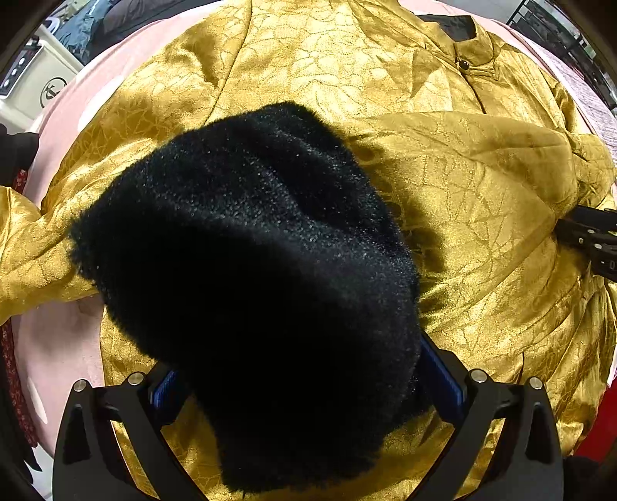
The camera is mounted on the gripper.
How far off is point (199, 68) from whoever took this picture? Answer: About 98mm.
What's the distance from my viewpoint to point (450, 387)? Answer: About 62mm.
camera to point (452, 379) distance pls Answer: About 64mm.
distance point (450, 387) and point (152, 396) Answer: About 102mm.
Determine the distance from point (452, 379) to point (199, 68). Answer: About 200mm.
